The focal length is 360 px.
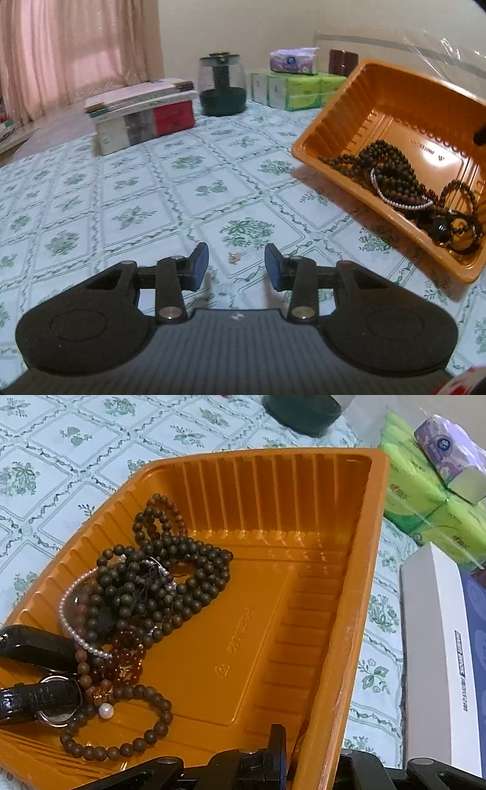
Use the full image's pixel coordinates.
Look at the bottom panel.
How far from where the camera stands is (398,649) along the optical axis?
1.200 ft

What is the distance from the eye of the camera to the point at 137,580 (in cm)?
23.5

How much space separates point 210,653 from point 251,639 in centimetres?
2.5

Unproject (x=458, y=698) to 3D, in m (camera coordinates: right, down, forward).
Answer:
(0.202, 0.095, 0.295)

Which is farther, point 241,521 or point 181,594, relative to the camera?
point 241,521

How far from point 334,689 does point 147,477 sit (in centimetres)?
26.1

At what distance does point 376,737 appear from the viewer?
29.7cm

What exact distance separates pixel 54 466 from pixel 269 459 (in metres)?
0.209

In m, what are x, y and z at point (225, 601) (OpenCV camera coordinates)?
(-0.011, 0.006, 0.242)

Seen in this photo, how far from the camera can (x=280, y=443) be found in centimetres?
47.5

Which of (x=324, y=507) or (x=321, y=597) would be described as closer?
(x=321, y=597)

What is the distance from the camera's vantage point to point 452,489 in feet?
1.605

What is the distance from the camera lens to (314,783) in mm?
87

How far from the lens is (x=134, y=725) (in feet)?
0.620

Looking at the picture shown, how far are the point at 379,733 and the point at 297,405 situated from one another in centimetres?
46.4

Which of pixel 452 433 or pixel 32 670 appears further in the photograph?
pixel 452 433

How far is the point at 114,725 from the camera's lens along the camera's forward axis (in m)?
0.197
